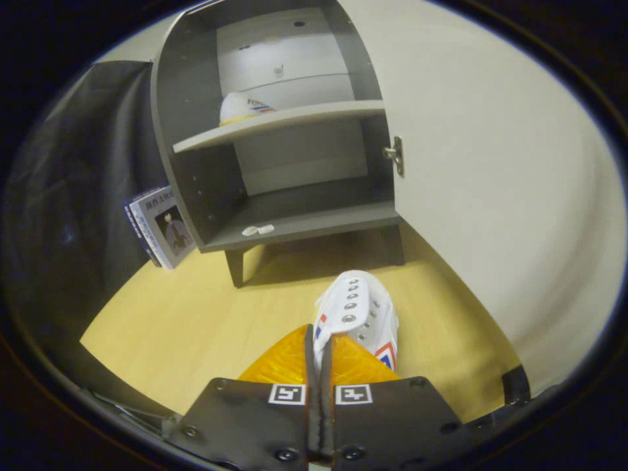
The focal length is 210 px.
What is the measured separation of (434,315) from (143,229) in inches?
28.65

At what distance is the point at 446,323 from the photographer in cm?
25.4

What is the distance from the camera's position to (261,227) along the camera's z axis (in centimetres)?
36.2

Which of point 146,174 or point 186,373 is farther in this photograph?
point 146,174

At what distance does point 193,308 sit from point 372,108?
519 mm

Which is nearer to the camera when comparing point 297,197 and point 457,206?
point 457,206

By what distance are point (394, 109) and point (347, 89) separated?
1.053 feet

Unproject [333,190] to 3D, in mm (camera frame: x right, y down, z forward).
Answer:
(46, -123, 494)

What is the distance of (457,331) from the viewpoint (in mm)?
234

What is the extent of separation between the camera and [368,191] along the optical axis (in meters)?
0.45

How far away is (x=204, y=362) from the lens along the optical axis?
0.25 metres

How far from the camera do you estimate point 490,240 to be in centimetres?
12.9

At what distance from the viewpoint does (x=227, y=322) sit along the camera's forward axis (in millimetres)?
329

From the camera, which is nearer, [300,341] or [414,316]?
[300,341]

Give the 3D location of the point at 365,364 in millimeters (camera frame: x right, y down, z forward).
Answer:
(26, 77, 90)

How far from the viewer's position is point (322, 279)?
410mm

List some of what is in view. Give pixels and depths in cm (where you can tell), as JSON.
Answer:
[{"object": "wooden floor", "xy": [177, 326], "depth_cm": 32.1}, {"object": "shoe cabinet", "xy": [282, 131]}]

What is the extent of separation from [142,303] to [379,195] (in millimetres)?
643
